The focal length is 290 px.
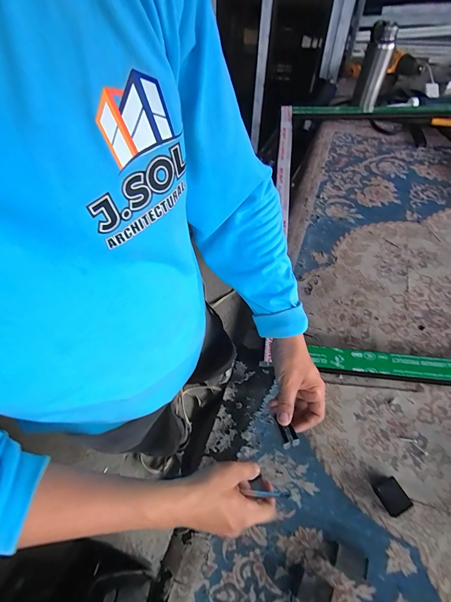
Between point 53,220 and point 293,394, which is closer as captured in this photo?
point 53,220

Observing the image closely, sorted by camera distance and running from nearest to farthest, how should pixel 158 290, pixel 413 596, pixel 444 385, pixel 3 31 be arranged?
pixel 3 31 → pixel 158 290 → pixel 413 596 → pixel 444 385

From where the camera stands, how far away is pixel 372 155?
96.2 centimetres

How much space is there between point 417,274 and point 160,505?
0.69m

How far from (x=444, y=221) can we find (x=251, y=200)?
70.8 centimetres

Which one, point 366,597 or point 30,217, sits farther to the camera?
point 366,597

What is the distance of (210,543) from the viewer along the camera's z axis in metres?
0.42

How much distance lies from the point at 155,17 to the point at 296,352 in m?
0.37

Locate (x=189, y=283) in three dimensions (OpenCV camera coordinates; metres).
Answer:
(-0.043, -0.021, 0.358)

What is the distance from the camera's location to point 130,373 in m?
0.30

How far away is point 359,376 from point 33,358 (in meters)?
0.51

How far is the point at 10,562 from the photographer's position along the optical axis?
1.00m

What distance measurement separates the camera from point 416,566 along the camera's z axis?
1.332 feet

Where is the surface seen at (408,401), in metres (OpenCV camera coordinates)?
(0.327, 0.179, 0.525)

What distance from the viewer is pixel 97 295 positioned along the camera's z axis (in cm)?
25.1

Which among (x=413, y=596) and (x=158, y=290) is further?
(x=413, y=596)

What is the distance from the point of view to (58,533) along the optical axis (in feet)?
0.89

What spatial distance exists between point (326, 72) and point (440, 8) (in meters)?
0.62

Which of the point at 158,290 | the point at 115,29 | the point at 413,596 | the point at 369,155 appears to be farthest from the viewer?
the point at 369,155

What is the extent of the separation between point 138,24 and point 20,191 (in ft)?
0.39

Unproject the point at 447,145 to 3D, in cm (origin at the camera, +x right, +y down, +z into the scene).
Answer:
(74.3, -52.0, 98.4)

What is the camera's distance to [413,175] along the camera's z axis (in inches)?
34.73

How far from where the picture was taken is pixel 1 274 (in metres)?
0.19
